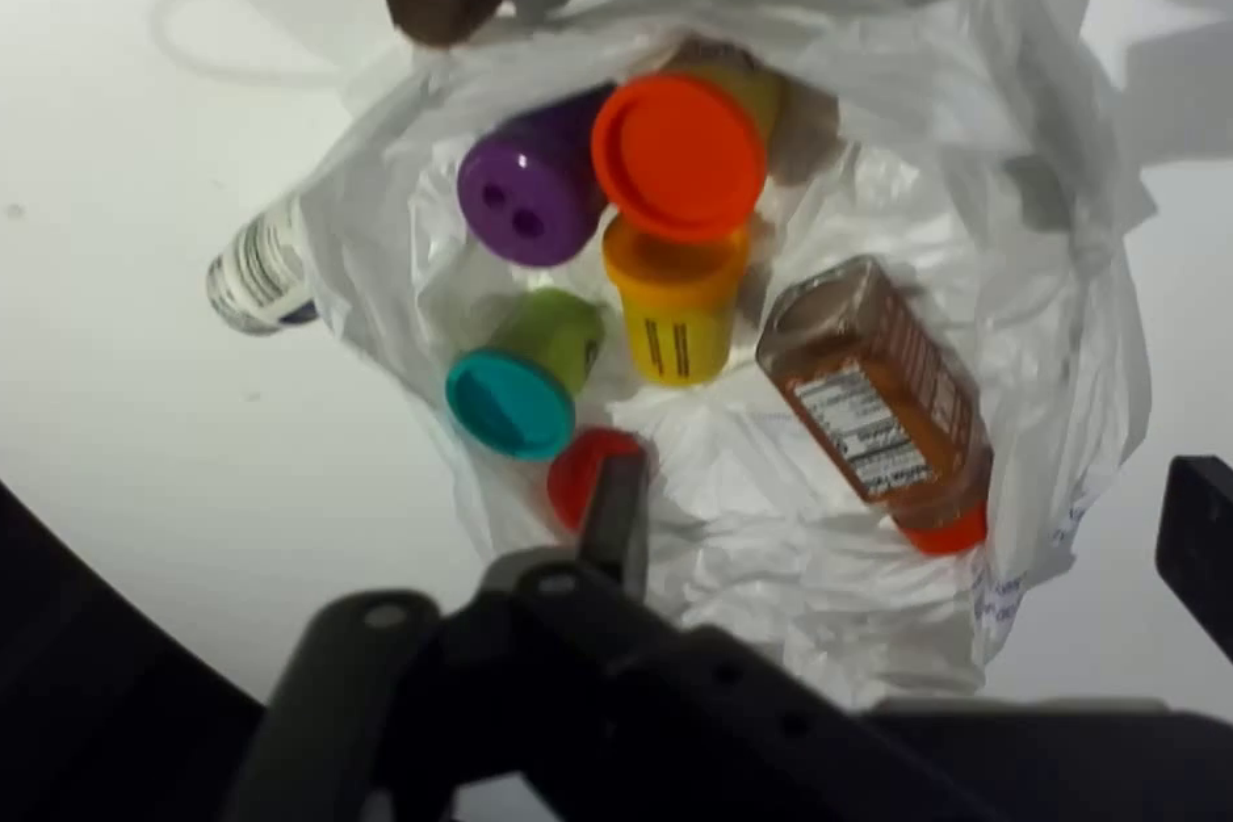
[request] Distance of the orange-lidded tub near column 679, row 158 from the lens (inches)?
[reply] The camera is 11.0 in from the orange-lidded tub near column 679, row 158.
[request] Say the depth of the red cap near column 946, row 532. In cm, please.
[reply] It's 35.6 cm away.
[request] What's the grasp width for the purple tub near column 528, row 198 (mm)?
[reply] Just about 43 mm.
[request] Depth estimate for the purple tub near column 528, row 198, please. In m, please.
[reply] Maybe 0.296 m.
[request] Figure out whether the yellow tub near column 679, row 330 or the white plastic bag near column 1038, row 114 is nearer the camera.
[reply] It's the white plastic bag.
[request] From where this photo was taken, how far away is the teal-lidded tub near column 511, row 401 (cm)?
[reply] Somewhere near 37.1 cm.
